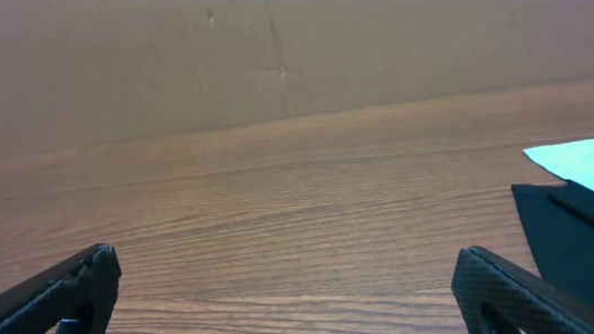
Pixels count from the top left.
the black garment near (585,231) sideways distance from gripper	0.249 m to the right.
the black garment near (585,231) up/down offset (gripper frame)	0.130 m down.
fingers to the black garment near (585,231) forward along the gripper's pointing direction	0.168 m.
